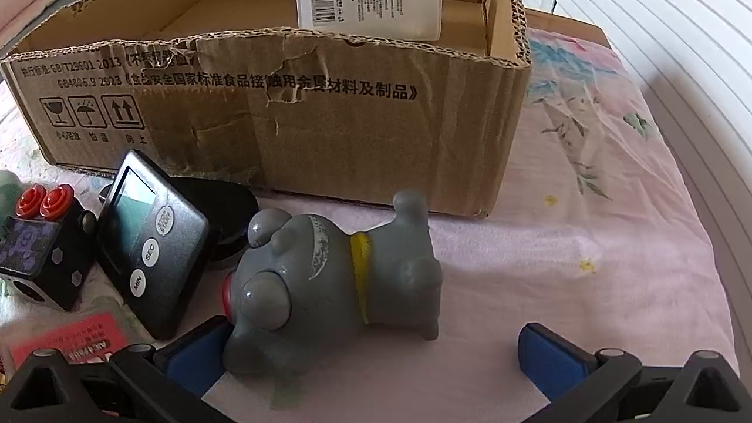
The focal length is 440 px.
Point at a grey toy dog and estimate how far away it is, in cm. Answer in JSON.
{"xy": [306, 285], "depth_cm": 12.3}
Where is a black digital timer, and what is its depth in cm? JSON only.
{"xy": [157, 242], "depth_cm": 14.6}
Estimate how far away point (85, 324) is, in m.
0.133
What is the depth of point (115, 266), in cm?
15.5
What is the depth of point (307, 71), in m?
0.140
